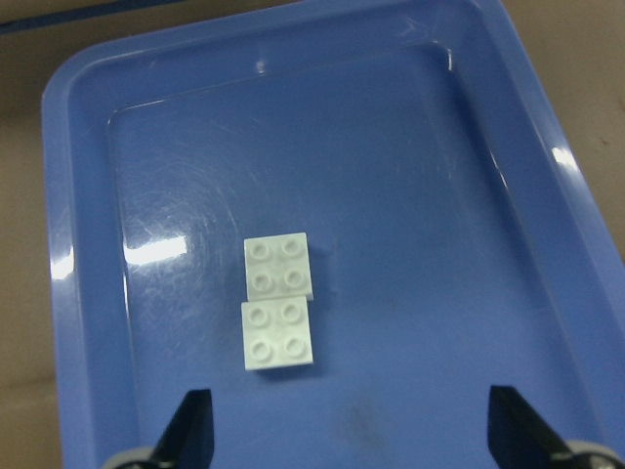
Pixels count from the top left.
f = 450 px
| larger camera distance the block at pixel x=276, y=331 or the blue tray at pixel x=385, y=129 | blue tray |
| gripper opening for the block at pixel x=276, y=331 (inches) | 1.2 |
